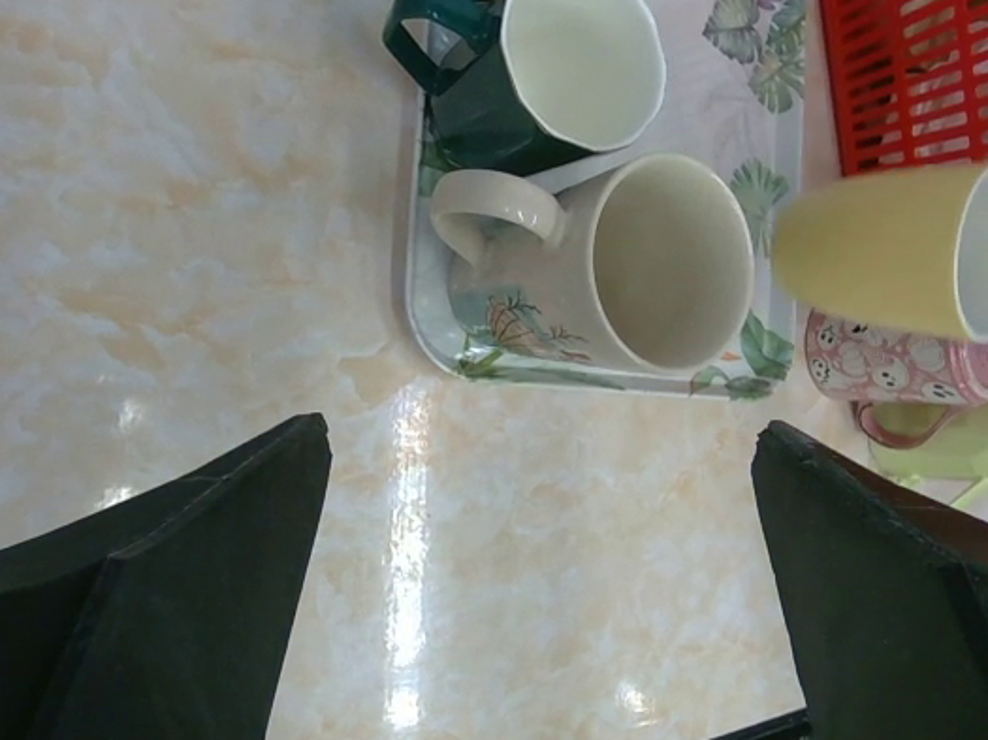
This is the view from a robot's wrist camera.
Which way, right or left in the image, would the yellow mug @ x=924, y=249 be shoved if the cream mug @ x=627, y=273 were pushed straight into it?
right

Would the yellow mug @ x=924, y=249 have to move rightward in the image to sit directly above or below the green handle?
no

Which edge of the image, right or left, should be trimmed inward to remove the green handle while keeping the cream mug @ x=627, y=273?
left

Taking image rows numbered from the bottom, is the row of the cream mug @ x=627, y=273 minus the row of the green handle negative or positive?
negative

